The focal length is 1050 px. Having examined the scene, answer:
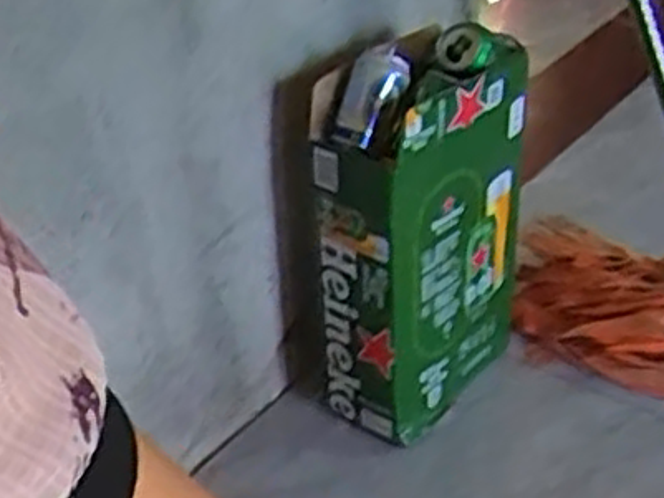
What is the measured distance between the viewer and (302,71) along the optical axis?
47.70 inches

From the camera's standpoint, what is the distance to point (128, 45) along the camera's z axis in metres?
1.00

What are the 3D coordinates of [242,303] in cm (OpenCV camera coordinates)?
(-11.0, 6.7, 128.7)

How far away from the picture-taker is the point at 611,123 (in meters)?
2.31

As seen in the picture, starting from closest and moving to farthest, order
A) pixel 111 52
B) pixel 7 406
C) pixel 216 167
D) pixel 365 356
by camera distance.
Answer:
pixel 7 406 → pixel 111 52 → pixel 216 167 → pixel 365 356

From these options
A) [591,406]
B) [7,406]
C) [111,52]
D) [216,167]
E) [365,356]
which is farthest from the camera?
[591,406]

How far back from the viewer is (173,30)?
3.541 feet

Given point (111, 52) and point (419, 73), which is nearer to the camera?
point (111, 52)

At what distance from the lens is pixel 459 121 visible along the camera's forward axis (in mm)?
1212

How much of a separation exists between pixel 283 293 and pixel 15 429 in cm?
113.1

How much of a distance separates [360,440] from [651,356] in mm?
418

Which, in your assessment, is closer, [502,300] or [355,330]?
[355,330]

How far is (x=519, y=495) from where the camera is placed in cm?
129.4

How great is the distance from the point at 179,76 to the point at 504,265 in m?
0.53

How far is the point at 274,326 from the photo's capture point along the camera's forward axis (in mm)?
1369

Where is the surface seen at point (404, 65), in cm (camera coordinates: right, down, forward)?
(8.3, -20.8, 118.9)

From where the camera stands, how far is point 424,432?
1349mm

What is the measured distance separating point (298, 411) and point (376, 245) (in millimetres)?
315

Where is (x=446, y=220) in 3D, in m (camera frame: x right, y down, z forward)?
(0.135, -0.033, 1.237)

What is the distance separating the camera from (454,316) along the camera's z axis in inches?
52.60

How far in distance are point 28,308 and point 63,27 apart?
746mm

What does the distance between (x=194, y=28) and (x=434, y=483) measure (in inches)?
24.47

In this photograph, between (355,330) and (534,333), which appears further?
(534,333)
